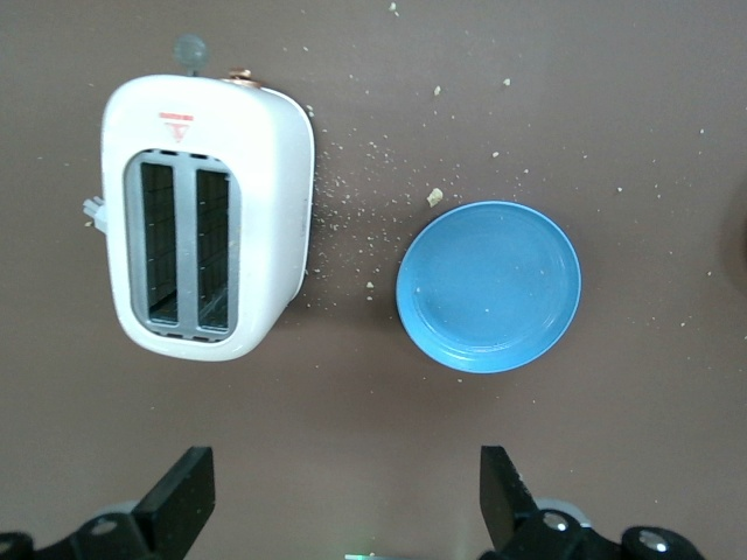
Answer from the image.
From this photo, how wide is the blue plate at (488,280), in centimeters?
19.7 centimeters
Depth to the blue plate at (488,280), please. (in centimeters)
50.4 centimeters
